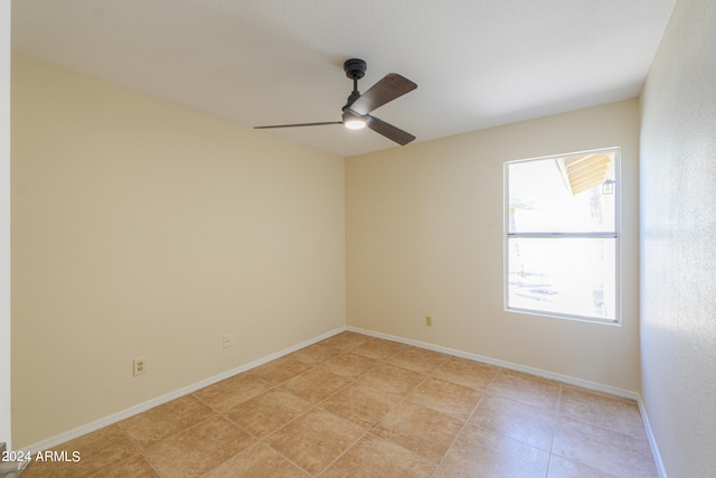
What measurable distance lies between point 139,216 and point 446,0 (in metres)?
2.62

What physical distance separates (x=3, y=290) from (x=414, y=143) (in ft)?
12.2

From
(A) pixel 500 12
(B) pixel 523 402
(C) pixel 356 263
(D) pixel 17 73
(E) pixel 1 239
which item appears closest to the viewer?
(E) pixel 1 239

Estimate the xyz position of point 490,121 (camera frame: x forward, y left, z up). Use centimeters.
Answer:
(305, -137, 121)

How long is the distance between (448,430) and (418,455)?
1.17ft

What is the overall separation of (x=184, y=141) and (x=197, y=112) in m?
0.32

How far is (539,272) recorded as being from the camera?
309cm

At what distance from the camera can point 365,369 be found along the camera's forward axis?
10.4ft

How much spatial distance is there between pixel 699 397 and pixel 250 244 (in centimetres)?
332

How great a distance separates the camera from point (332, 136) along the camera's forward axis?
3.48m

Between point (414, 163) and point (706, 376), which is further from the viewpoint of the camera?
point (414, 163)

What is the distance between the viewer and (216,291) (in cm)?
292

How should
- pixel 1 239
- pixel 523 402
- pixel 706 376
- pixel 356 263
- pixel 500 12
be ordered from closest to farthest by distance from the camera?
pixel 1 239 → pixel 706 376 → pixel 500 12 → pixel 523 402 → pixel 356 263

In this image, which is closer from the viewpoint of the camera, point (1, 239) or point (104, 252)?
point (1, 239)

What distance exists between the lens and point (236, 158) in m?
3.08

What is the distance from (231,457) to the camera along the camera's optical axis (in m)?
1.92

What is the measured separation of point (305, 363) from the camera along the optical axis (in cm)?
333

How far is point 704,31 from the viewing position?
3.85 feet

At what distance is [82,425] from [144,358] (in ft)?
1.71

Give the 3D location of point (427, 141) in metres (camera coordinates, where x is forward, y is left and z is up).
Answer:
(3.68, -0.87, 1.21)

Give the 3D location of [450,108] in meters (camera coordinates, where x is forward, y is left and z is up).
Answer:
(2.74, -0.85, 1.21)

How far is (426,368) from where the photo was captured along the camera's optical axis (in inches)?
125

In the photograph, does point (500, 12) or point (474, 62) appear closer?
point (500, 12)
